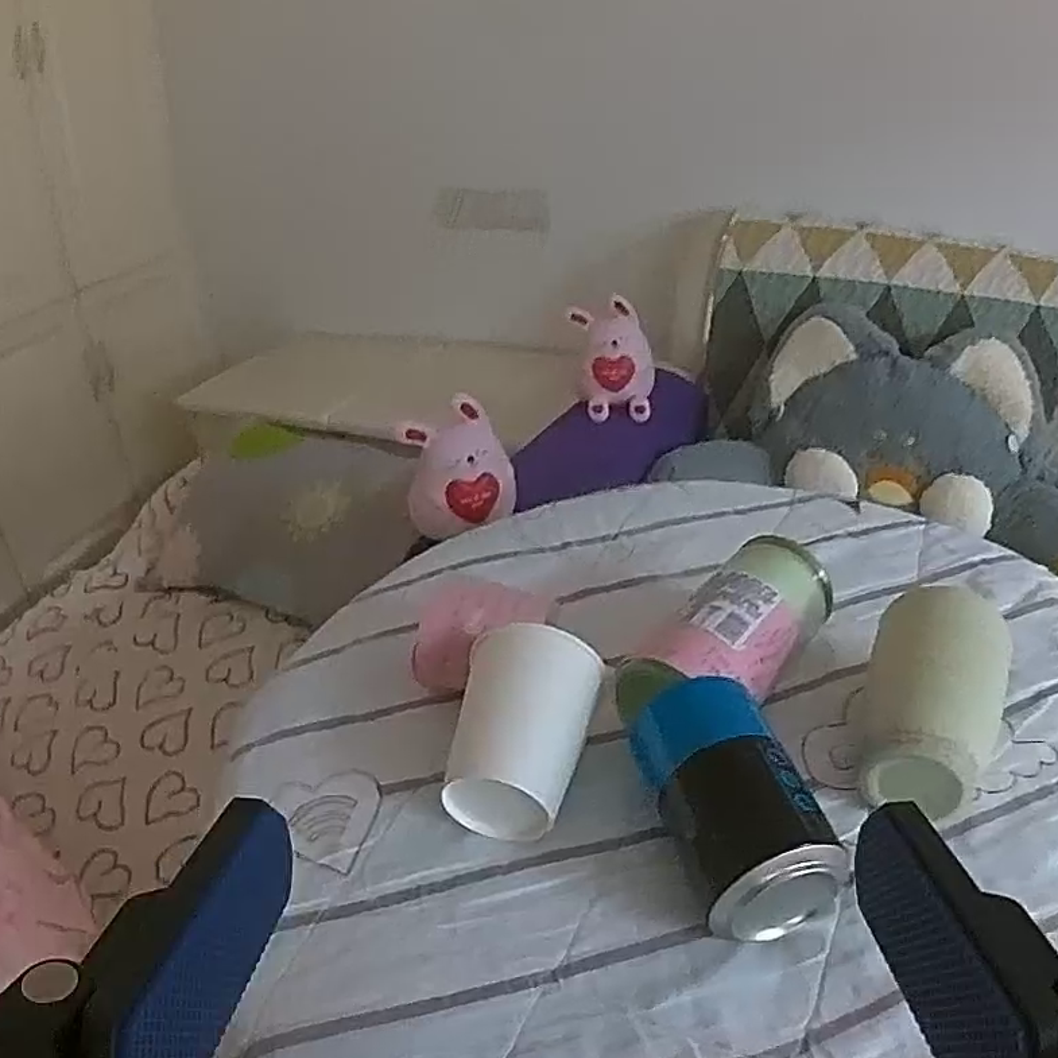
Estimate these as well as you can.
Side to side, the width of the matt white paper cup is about 2.4 inches.
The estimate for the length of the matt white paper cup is 4.2 inches.
